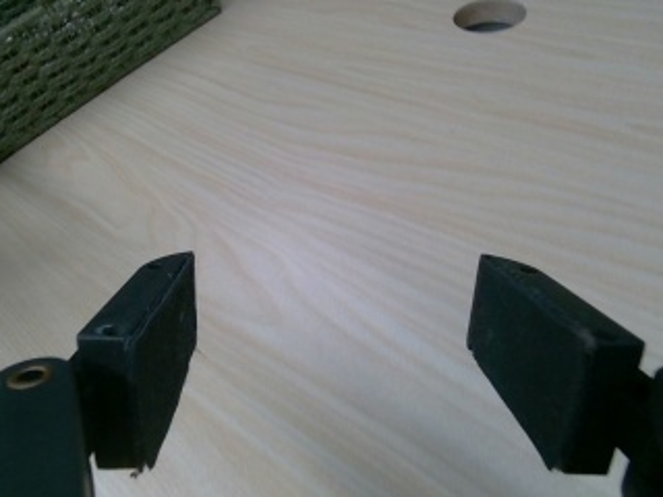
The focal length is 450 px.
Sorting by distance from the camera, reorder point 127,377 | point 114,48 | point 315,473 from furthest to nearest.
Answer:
point 114,48 → point 315,473 → point 127,377

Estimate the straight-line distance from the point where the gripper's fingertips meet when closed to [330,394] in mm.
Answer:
90

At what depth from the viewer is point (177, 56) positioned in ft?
1.26

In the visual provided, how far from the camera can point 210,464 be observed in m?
0.17

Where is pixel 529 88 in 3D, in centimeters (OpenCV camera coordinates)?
(11.8, -9.7, 28.3)

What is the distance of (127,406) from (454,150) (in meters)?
0.23

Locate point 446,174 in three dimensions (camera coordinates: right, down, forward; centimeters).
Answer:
(6.1, -4.0, 24.9)

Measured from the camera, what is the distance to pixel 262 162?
27.9cm

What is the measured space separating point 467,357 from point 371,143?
14.1 cm

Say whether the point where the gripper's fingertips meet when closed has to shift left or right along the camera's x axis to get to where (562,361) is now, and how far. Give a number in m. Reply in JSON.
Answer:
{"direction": "right", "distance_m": 0.038}

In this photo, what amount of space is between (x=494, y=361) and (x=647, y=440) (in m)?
0.03

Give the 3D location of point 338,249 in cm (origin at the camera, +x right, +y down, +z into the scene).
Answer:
(0.3, 0.1, 22.9)

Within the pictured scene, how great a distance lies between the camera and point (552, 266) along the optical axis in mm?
207

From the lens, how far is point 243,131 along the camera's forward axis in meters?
0.30

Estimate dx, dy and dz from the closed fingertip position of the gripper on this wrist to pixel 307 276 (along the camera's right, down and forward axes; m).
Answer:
(-0.010, 0.007, 0.109)

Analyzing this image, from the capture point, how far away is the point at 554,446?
3.01 inches

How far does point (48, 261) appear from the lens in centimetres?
25.5

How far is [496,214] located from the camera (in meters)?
0.23

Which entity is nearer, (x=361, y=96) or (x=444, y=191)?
(x=444, y=191)

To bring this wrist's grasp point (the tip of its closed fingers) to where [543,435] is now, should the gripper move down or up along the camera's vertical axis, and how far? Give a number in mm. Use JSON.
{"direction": "down", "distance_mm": 25}

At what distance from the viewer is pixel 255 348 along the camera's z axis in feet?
0.66

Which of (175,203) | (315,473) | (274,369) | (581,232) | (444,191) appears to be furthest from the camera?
(175,203)

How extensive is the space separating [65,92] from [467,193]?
0.32 meters

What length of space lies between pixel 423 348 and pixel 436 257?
4.7 centimetres

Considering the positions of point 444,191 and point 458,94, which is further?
point 458,94

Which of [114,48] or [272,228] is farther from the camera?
[114,48]

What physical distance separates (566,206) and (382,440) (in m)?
0.14
